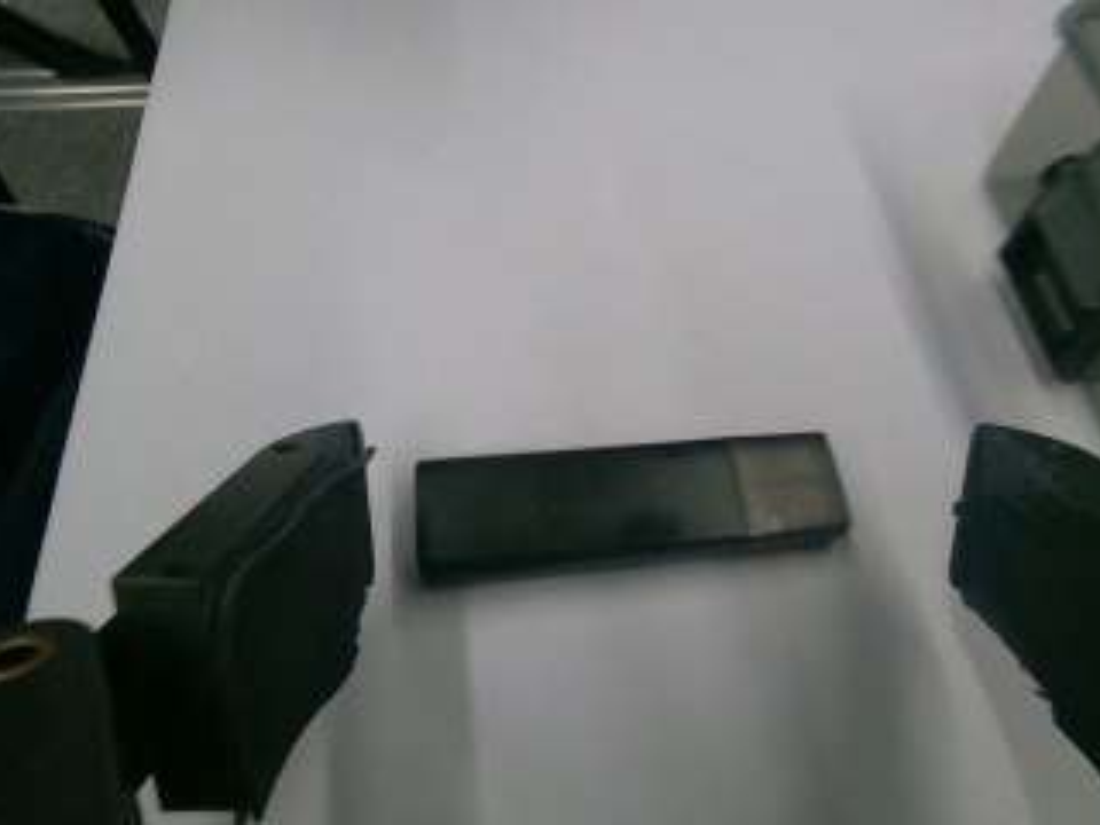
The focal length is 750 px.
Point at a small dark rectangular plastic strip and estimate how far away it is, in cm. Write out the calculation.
Pixel: (534, 513)
Edges: (421, 525), (838, 481)
Span in pixels = sqrt((838 - 421)^2 + (525 - 481)^2) = 419 px
Physical span ≈ 6.0 cm
Distance = focal length * physical span / span in pixels = 750 * 6.0 / 419 = 10.7 cm
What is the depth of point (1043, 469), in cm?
7.6
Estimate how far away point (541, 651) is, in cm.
10.3
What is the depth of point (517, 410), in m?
0.121
